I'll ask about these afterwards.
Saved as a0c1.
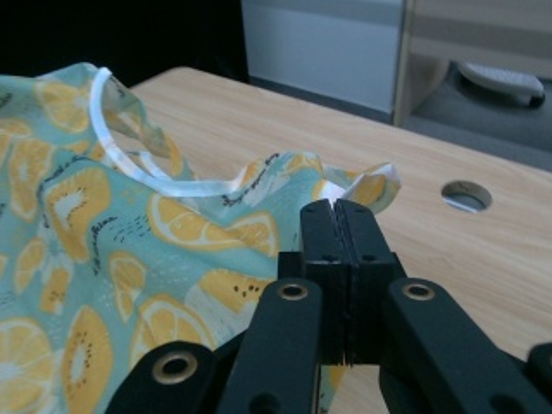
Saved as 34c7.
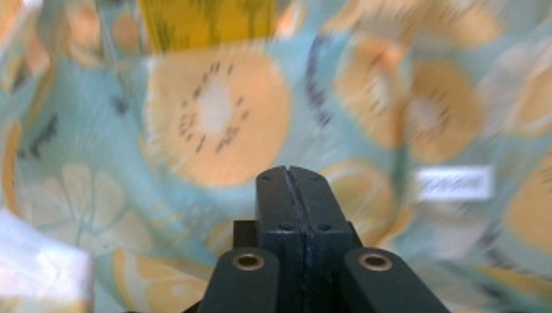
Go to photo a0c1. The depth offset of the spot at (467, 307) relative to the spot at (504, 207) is -3 inches.
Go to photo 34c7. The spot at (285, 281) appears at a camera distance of 3 inches.
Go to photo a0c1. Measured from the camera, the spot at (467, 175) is 16 inches away.
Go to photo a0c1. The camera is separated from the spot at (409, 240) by 13 inches.
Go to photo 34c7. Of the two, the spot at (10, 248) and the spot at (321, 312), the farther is the spot at (10, 248).
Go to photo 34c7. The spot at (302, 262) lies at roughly 3 inches from the camera.
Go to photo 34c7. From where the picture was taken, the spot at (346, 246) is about 3 inches away.
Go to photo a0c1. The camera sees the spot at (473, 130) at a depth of 57 inches.
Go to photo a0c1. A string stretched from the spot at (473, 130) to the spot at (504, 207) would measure 50 inches.
